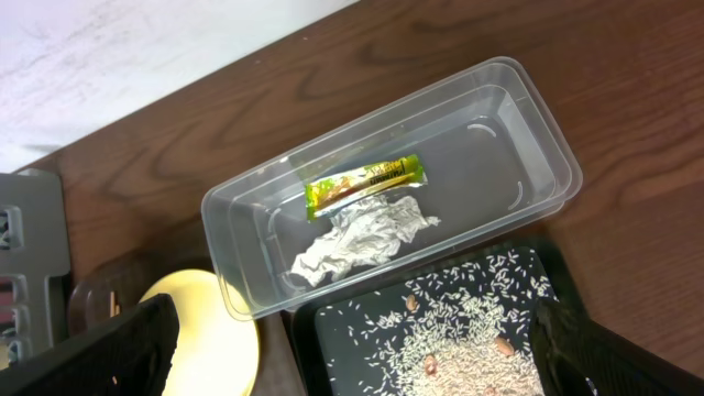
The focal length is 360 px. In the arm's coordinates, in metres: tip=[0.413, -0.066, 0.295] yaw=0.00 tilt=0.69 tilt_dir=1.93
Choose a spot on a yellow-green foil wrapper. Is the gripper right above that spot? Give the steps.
Yellow-green foil wrapper: pixel (341, 188)
Spot straight below the gripper: (428, 287)
Error right in the picture ≈ -0.087 m
Error up in the picture ≈ 0.105 m
Picture right, in the arm's axes = (cos(yaw), sin(yaw)) = (cos(0.00), sin(0.00)) = (1.000, 0.000)
Picture up, in the arm's axes = (-sin(yaw), cos(yaw)) = (0.000, 1.000)
Move = error right · picture right + error up · picture up = -0.087 · (1.000, 0.000) + 0.105 · (0.000, 1.000) = (-0.087, 0.105) m
Goal = tip + move = (0.413, -0.066) + (-0.087, 0.105) = (0.326, 0.039) m
Length of the move = √((-0.087)² + 0.105²) = 0.136 m
Lined up (within 0.02 m)? 0.136 ≥ 0.02, so no
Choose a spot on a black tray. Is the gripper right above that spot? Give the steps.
Black tray: pixel (311, 340)
Spot straight below the gripper: (428, 287)
Error right in the picture ≈ -0.130 m
Error up in the picture ≈ -0.060 m
Picture right, in the arm's axes = (cos(yaw), sin(yaw)) = (cos(0.00), sin(0.00)) = (1.000, 0.000)
Picture up, in the arm's axes = (-sin(yaw), cos(yaw)) = (0.000, 1.000)
Move = error right · picture right + error up · picture up = -0.130 · (1.000, 0.000) + (-0.060) · (0.000, 1.000) = (-0.130, -0.060) m
Goal = tip + move = (0.413, -0.066) + (-0.130, -0.060) = (0.283, -0.126) m
Length of the move = √((-0.130)² + (-0.060)²) = 0.143 m
Lined up (within 0.02 m)? 0.143 ≥ 0.02, so no
